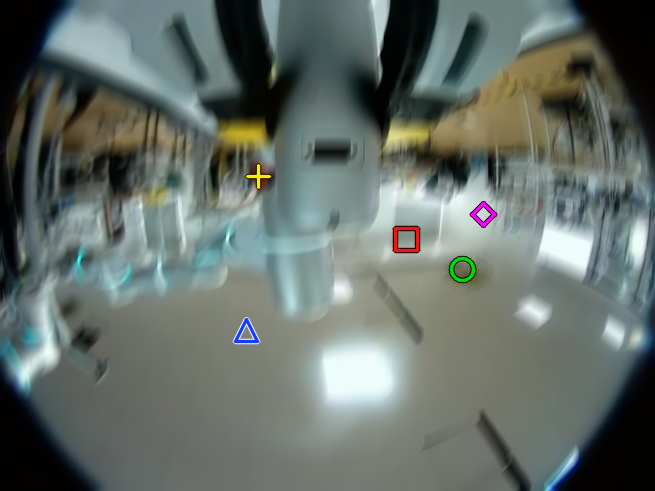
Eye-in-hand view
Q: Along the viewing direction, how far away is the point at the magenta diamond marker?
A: ~4.29 metres
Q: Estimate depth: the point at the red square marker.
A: ~5.57 metres
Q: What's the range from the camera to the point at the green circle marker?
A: ~3.90 metres
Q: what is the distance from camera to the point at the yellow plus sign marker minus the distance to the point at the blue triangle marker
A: ~1.75 metres
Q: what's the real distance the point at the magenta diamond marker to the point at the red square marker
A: ~2.24 metres
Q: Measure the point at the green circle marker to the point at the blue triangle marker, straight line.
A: ~4.23 metres
